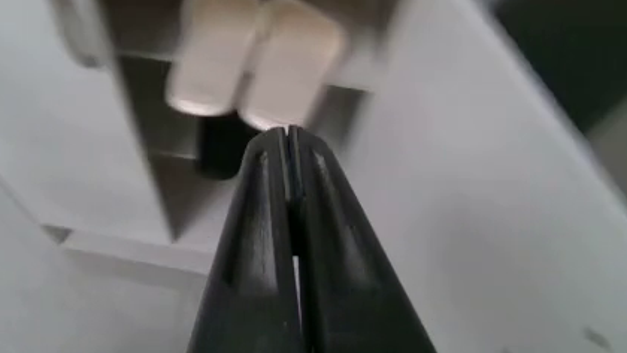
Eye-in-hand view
camera range to pixel 264,24 ... 21.6 in
pixel 36,349 depth ... 37.0 in
proximity winner pixel 157,9 vs pixel 20,226 ... Pixel 157,9
depth reading for pixel 197,241 ... 37.0 in
pixel 212,186 range from camera ... 39.2 in
